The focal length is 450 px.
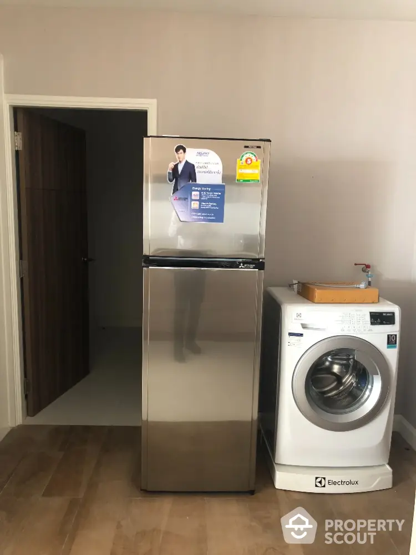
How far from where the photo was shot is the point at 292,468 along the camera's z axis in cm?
242

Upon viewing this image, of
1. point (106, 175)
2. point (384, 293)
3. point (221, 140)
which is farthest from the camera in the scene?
point (106, 175)

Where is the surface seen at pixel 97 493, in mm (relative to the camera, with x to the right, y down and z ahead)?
(-568, 1111, 2324)

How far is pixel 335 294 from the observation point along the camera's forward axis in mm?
2367

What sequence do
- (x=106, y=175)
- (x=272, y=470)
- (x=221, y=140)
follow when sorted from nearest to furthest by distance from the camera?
1. (x=221, y=140)
2. (x=272, y=470)
3. (x=106, y=175)

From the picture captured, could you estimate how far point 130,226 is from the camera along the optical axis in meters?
5.19

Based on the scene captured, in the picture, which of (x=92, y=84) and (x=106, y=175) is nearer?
(x=92, y=84)

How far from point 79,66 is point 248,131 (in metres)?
1.09

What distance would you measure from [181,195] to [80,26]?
1.40m

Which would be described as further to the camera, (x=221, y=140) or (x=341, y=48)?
(x=341, y=48)

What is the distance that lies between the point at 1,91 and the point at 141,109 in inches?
32.8

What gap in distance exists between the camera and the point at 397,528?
7.00 ft

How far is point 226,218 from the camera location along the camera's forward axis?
2.12 m

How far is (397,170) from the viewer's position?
287 cm

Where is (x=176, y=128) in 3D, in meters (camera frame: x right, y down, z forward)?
(-0.19, -0.92, 2.77)

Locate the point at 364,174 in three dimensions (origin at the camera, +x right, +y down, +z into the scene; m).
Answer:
(1.00, -0.65, 2.87)

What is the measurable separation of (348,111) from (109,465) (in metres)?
2.56

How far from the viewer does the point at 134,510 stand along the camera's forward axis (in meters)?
2.20

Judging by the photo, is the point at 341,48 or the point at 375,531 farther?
the point at 341,48

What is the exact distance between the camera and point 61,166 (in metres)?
3.30

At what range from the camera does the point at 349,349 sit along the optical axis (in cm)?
239

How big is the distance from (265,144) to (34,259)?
69.7 inches

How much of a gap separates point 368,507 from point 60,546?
1.49 metres
